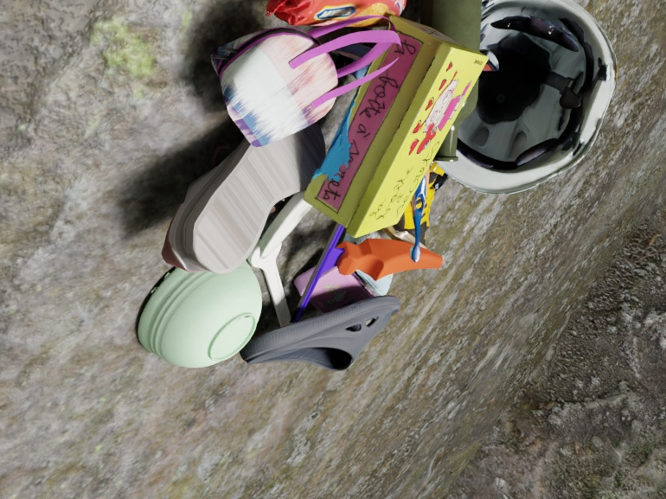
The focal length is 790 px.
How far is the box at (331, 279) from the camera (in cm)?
117.6
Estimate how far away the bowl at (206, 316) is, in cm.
91.1
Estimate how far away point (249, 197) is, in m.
0.78
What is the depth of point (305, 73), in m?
0.71
